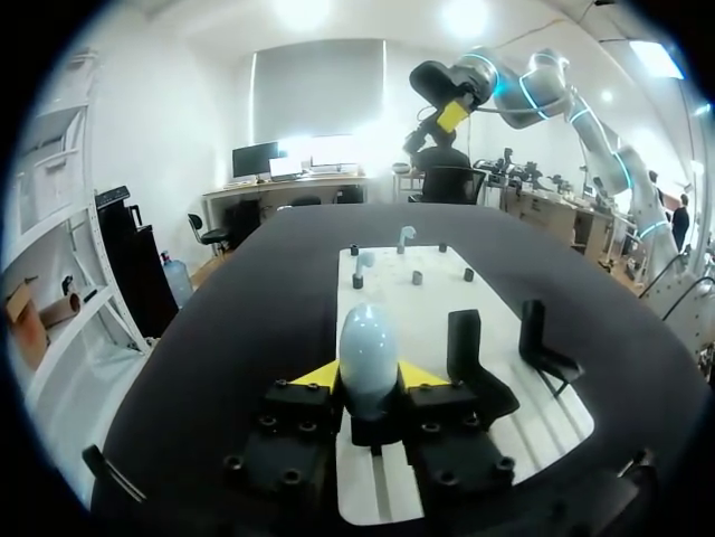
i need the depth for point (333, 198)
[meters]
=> 2.178m
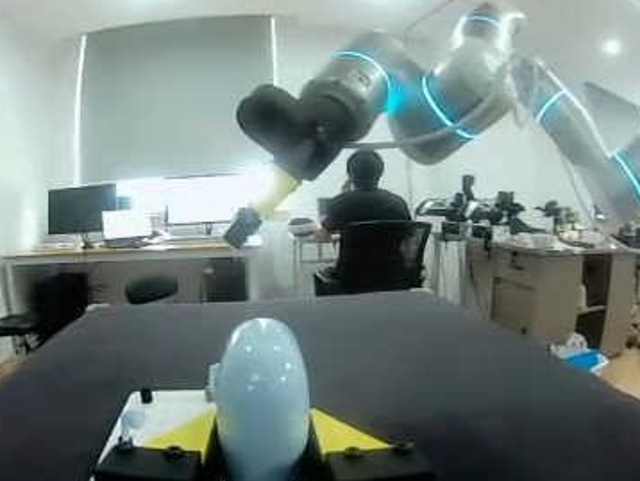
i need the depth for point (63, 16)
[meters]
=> 1.925m
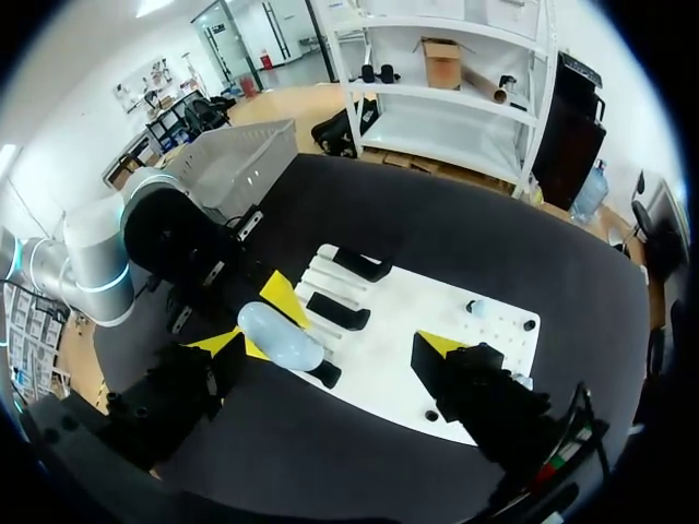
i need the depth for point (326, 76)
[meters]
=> 2.841m
